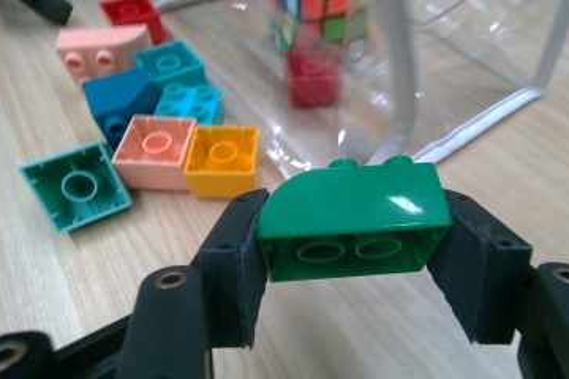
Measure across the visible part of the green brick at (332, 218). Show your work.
Actual span ~ 4.3 cm
Edges: (257, 224), (450, 210)
Span in pixels = sqrt((450 - 257)**2 + (224 - 210)**2) = 194 px
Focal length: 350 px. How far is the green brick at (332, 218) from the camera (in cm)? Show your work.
Depth = focal length * actual span / span in pixels = 350 * 4.3 / 194 = 7.8 cm
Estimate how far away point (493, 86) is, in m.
0.250
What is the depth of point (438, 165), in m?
0.200
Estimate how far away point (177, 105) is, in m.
0.188
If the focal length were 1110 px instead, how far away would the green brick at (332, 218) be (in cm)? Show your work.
Depth = focal length * actual span / span in pixels = 1110 * 4.3 / 194 = 24.6 cm
